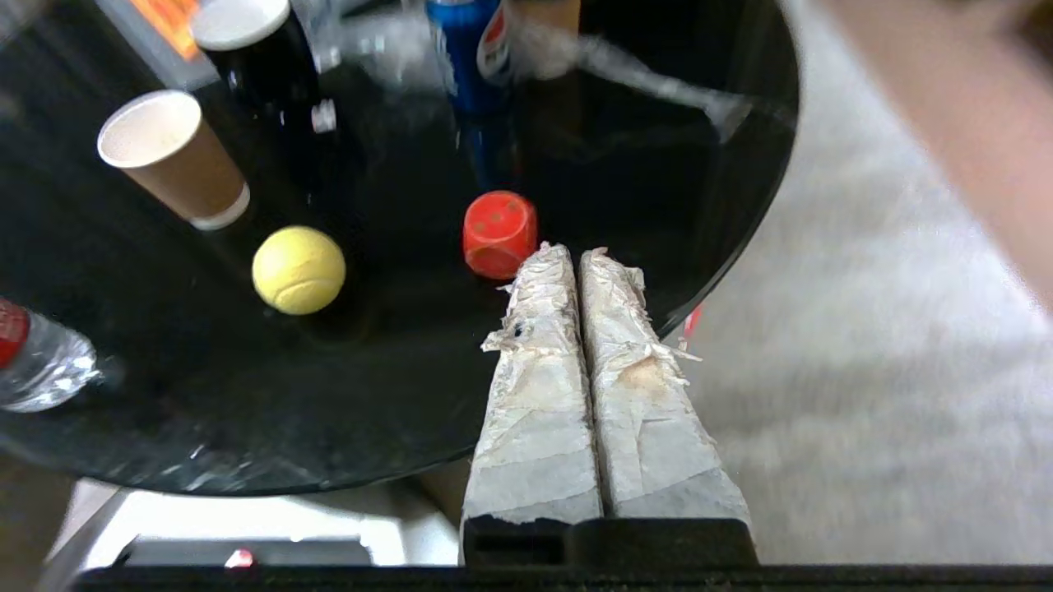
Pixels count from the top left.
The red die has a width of 55 millimeters.
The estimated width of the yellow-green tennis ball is 63 millimeters.
